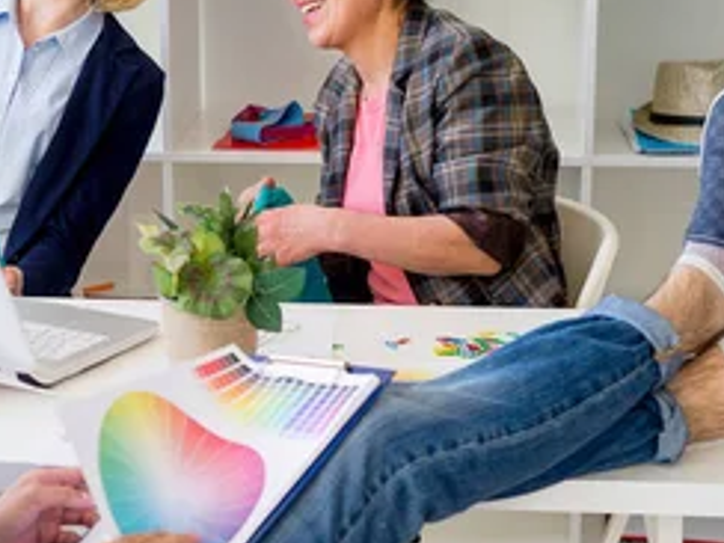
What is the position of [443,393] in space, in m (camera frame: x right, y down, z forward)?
(0.08, 0.13, 2.16)

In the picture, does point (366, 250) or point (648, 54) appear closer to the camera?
point (366, 250)

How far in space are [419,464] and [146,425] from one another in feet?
0.89

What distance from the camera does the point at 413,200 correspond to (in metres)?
3.13

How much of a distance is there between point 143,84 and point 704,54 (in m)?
1.21

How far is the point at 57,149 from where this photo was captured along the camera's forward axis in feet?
10.8

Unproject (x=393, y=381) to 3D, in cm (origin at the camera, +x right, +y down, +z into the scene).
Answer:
(3, 12, 225)

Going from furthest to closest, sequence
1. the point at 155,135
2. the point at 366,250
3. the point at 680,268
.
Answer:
the point at 155,135
the point at 366,250
the point at 680,268

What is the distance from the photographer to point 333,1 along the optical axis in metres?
3.14

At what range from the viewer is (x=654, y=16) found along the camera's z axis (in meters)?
3.99

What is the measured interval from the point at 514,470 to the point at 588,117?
171 centimetres

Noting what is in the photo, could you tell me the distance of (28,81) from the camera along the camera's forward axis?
3.36 metres

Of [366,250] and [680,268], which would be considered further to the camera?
[366,250]

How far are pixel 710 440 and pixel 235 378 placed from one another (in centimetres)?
51

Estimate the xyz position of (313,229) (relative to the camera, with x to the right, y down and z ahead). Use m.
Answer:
(-0.07, -0.06, 2.97)

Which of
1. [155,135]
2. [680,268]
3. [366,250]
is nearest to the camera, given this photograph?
[680,268]

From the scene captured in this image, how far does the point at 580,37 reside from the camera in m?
4.01

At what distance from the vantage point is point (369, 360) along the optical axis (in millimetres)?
2413

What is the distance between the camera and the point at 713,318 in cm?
245

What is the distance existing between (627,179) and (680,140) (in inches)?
12.2

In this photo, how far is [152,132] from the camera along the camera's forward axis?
3.55 m

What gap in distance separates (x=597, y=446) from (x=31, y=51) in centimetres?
155

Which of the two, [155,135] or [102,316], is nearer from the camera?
[102,316]
